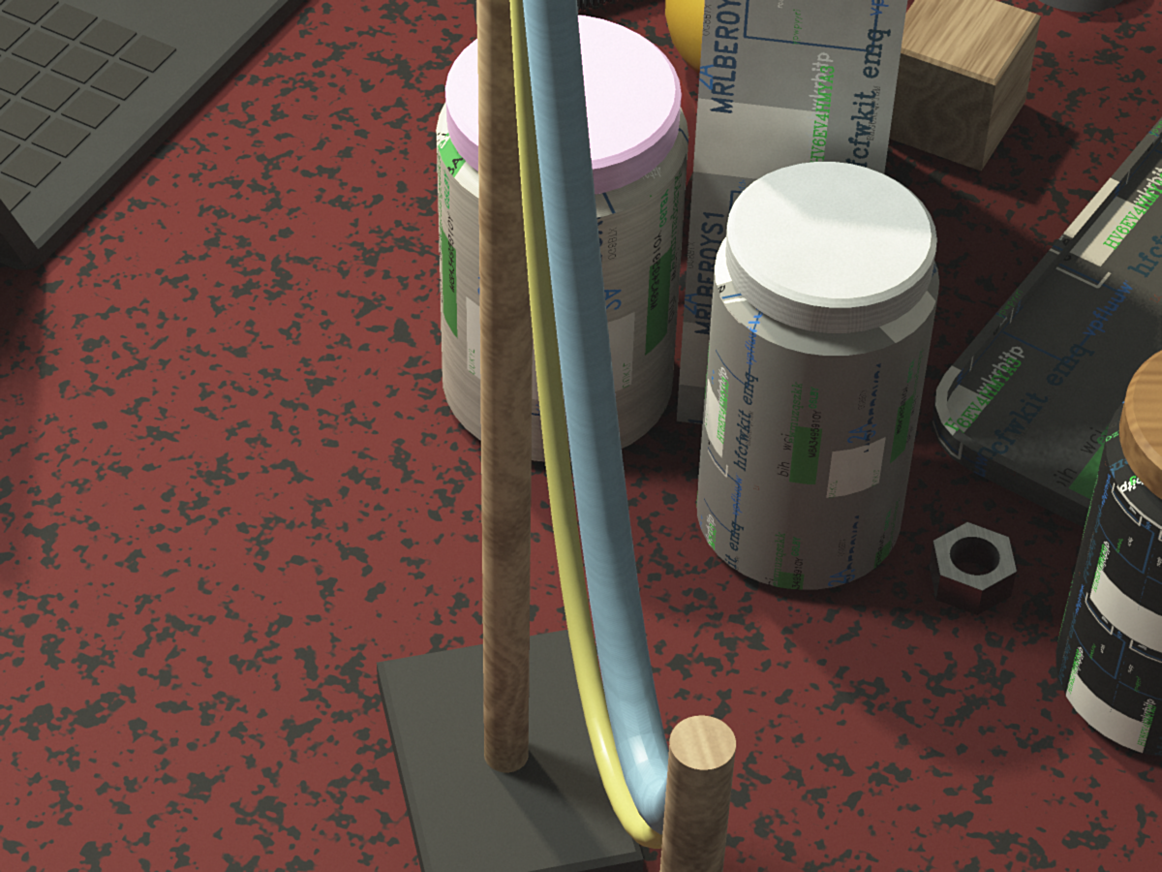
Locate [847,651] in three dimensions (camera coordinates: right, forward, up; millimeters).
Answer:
(88, 934, -71)

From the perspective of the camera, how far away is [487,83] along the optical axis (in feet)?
2.208

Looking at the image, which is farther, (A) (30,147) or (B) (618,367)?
(A) (30,147)

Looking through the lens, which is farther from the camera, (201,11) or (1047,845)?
(201,11)

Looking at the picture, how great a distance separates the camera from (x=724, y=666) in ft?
3.048

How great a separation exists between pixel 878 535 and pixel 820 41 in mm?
172

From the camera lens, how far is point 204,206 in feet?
3.511

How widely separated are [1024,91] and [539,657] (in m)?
0.343

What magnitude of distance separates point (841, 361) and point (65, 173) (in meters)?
0.349

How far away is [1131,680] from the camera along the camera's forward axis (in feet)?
2.889

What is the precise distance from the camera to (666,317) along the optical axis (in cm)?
95.7

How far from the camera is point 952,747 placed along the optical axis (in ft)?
2.982

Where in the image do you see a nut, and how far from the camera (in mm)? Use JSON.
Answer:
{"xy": [979, 552], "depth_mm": 956}

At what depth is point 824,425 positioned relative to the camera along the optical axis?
2.897 ft

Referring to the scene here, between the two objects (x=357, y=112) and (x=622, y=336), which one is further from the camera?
(x=357, y=112)

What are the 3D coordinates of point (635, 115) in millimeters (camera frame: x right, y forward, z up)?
(17, 897, 102)

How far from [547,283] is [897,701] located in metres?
0.298

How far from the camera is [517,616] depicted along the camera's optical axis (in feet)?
2.703
